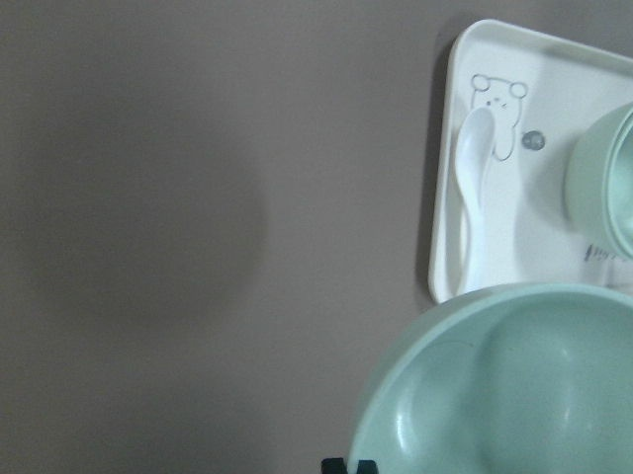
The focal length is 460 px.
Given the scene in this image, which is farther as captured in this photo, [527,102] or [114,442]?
[527,102]

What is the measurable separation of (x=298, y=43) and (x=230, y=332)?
187 mm

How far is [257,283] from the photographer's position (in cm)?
29.6

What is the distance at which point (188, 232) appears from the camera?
10.76 inches

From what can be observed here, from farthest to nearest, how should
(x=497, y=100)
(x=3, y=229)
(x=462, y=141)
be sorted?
(x=497, y=100) > (x=462, y=141) > (x=3, y=229)

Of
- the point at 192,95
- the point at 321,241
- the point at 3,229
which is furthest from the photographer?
the point at 321,241

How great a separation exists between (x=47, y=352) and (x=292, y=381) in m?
0.149

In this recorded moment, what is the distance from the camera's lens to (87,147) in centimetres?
24.5

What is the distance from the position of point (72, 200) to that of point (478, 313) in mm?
210

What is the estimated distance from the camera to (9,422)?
242 millimetres

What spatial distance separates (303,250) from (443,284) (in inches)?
4.71

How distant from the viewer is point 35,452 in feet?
0.816

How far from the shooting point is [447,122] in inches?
13.19

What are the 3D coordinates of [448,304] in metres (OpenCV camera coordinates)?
(0.049, 0.024, 0.171)

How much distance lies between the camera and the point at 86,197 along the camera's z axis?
0.247 meters

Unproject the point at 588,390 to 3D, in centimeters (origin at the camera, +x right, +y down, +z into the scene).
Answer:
(11.4, 6.3, 19.1)

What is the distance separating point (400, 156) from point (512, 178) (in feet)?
0.373

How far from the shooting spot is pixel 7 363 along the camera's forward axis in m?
0.240

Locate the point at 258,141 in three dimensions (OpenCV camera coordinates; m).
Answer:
(-0.036, -0.061, 0.285)

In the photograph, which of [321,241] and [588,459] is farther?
[321,241]

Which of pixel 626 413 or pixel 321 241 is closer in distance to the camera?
pixel 626 413

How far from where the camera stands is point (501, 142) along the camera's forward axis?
0.371 m

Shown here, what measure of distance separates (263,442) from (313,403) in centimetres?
4.2
